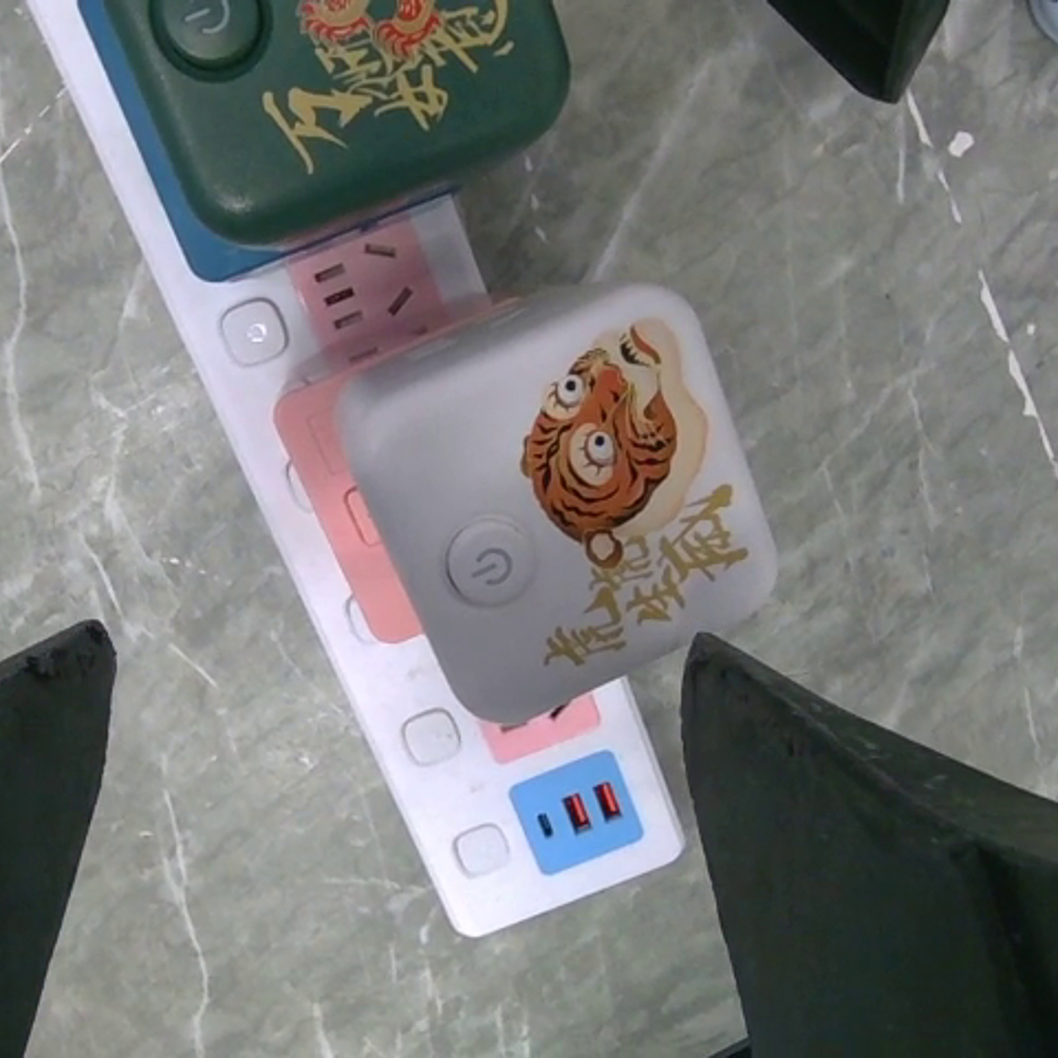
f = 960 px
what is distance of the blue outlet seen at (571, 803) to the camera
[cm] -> 29.1cm
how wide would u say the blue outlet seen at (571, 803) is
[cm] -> 3.4cm
